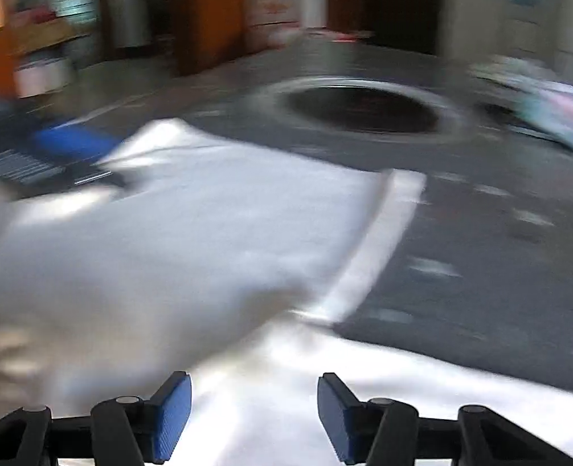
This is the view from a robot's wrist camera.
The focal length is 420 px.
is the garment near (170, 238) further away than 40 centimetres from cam Nope.
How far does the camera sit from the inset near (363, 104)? 61.4 centimetres.
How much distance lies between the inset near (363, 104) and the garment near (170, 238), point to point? 42.2 centimetres.
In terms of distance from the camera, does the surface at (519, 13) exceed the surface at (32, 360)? Yep.
